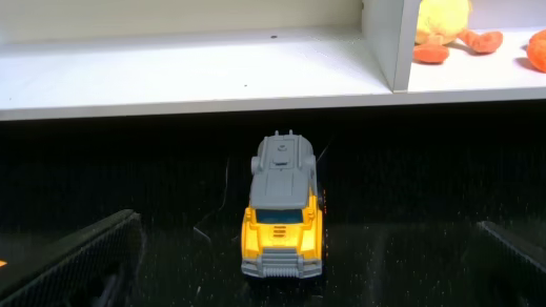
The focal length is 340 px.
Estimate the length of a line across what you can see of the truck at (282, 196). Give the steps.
Physical size ≈ 10.7 cm
Opposite edges: (282, 136), (282, 277)
Size in pixels = 277 - 136 = 141 px
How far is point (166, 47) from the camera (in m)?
0.418
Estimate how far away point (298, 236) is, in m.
0.226
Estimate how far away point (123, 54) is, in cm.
40.9
